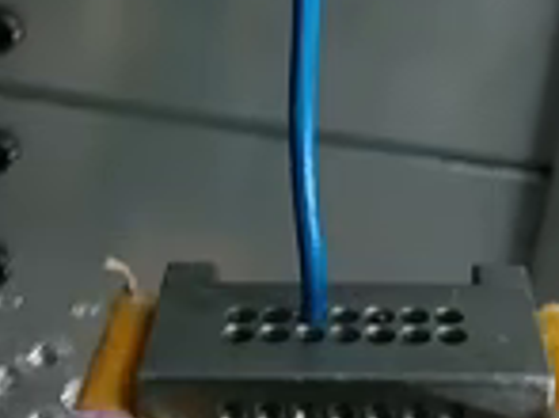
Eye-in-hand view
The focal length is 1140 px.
Which of these is closer to the viewer: point 412,47 or point 24,328?
=> point 412,47
How far away does point 20,245 sit from the point where this was shot? No need to be exact.
=> roughly 28 cm
How far is point 393,245 from me, looking through this camera? No need to be exact.
=> roughly 27 cm
Estimate how far point 393,245 lies from point 24,328 in the physical scene. No need to be exact.
=> roughly 10 cm
I'd like to know the distance between point 446,210 and point 412,47. No need to be exact.
=> roughly 4 cm
Estimate the distance between the camera and point 446,210. No need to be exact.
=> roughly 27 cm
